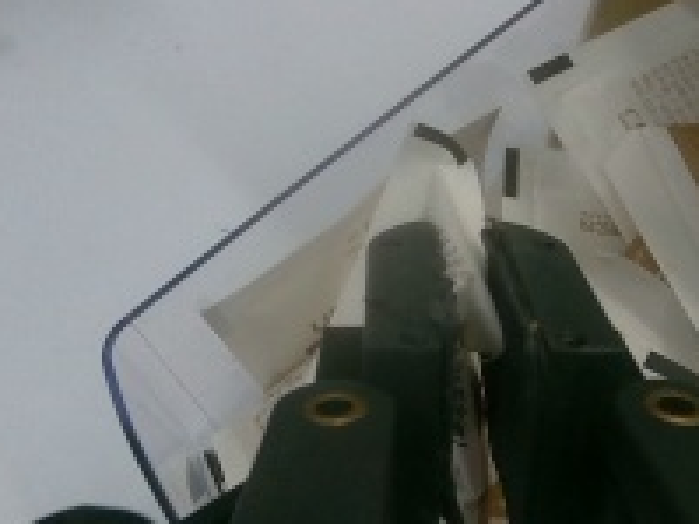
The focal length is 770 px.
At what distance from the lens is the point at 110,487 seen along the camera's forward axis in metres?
0.163

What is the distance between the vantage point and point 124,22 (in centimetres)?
25.9

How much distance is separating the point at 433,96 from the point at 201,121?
115mm

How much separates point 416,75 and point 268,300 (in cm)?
13.4

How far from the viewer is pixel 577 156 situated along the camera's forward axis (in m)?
0.147

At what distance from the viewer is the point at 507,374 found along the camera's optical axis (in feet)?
0.276

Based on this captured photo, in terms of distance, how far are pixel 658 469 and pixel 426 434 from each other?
0.024m

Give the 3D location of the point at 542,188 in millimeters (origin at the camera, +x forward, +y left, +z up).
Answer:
(148, -38, 15)

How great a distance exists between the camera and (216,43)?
0.254 m

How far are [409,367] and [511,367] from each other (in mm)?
13

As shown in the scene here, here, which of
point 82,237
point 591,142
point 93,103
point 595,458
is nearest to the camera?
point 595,458

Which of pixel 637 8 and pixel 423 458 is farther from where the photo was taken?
pixel 637 8

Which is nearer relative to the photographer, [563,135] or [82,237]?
[563,135]

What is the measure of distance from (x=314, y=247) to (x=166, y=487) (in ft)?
0.197

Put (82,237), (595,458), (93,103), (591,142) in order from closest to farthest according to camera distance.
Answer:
(595,458)
(591,142)
(82,237)
(93,103)

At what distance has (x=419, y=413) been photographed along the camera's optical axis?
0.078m

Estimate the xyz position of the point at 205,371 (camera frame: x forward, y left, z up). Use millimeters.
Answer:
(161, 29, -22)

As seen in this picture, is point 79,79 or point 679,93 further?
point 79,79

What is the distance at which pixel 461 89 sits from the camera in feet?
0.460

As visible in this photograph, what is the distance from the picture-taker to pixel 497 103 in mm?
145

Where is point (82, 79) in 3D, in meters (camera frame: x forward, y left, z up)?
(0.241, 0.083, 0.057)

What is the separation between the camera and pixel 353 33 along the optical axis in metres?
0.260

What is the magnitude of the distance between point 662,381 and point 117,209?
0.546 ft
